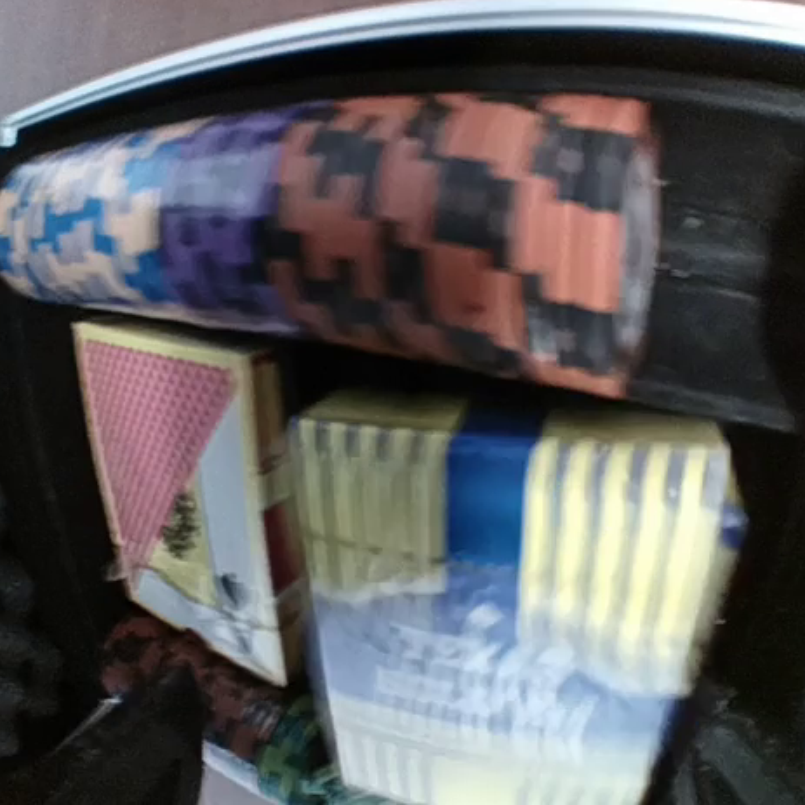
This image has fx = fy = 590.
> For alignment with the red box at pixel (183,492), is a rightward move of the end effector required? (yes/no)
no
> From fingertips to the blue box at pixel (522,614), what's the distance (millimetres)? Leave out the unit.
27
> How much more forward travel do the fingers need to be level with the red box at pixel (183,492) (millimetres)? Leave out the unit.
46
